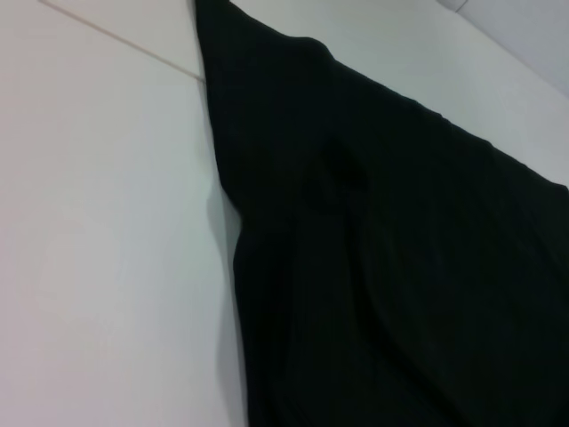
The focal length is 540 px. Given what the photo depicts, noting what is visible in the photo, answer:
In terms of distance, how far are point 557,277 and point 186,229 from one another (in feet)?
1.256

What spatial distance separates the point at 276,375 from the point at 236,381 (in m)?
0.018

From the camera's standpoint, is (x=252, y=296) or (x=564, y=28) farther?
(x=564, y=28)

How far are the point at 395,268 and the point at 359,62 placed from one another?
0.270m

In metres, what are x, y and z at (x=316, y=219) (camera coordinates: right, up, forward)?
(0.023, -0.001, 0.324)

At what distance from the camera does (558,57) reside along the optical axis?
3.406 ft

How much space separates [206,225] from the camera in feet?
0.884

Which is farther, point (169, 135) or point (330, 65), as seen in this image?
point (330, 65)

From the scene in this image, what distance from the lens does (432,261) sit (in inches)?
14.97

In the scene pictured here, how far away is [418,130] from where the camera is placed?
512 millimetres

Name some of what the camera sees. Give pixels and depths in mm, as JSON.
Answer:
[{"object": "shirt", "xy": [383, 268], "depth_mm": 336}]

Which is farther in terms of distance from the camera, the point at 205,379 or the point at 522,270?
the point at 522,270

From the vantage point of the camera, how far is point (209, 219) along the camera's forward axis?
27.3 cm

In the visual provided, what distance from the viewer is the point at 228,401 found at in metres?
0.217

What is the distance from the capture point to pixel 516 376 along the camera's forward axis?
35.1 cm

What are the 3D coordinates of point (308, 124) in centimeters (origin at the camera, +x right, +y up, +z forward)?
(2.2, 6.6, 39.0)

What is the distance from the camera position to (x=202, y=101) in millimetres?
334

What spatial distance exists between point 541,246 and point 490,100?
293mm
